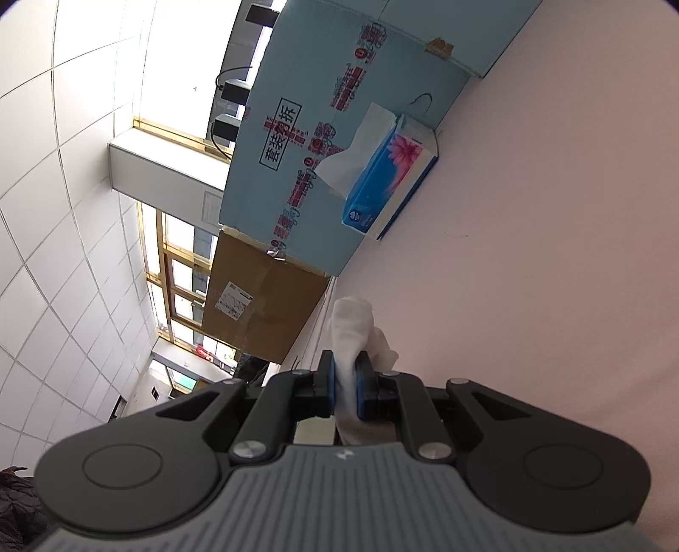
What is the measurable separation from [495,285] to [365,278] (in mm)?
291

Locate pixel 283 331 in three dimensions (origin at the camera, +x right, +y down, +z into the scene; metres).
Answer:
(-0.165, 0.144, 0.882)

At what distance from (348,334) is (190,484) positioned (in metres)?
0.099

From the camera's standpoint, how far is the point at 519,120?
0.623ft

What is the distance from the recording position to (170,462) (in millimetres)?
45

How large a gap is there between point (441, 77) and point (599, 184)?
0.348 m

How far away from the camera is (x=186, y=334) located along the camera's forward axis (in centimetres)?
474.2

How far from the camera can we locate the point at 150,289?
3970mm

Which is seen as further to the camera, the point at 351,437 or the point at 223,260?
the point at 223,260

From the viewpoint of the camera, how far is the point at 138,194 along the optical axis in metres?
2.296

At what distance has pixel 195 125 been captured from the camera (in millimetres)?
2725

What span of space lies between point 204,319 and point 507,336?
922mm

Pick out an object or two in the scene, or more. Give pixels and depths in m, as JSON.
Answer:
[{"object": "pale grey cloth", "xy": [354, 327], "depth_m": 0.137}]

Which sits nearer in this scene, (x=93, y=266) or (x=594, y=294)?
(x=594, y=294)

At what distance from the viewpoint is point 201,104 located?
8.910ft

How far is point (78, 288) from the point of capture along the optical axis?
2.193 m

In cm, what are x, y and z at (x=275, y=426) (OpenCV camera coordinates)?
(-1.5, 3.3, 6.5)

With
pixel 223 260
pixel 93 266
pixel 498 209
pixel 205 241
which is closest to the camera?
pixel 498 209
